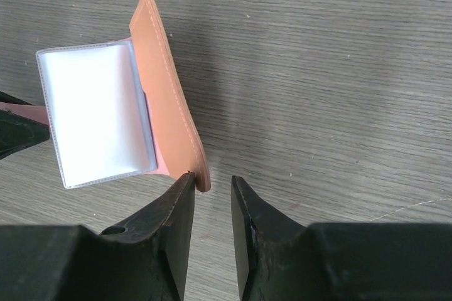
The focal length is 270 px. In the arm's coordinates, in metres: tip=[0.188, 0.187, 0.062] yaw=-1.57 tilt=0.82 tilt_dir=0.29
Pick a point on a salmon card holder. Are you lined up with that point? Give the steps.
Salmon card holder: at (124, 132)
Where the gripper would land, going straight down: (210, 182)
Error right in the picture ≈ -0.072 m
Error up in the picture ≈ 0.025 m
Picture right, in the arm's axes = (cos(yaw), sin(yaw)) = (cos(-1.57), sin(-1.57)) = (0.001, -1.000)
Picture up, in the arm's axes = (-sin(yaw), cos(yaw)) = (1.000, 0.001)
Move = error right * picture right + error up * picture up = -0.072 * (0.001, -1.000) + 0.025 * (1.000, 0.001) = (0.025, 0.072) m
Target = tip + move = (0.188, 0.187) + (0.025, 0.072) = (0.213, 0.259) m
Distance to move = sqrt(0.025^2 + 0.072^2) = 0.076 m
Lined up (within 0.02 m)? 0.076 >= 0.02, so no
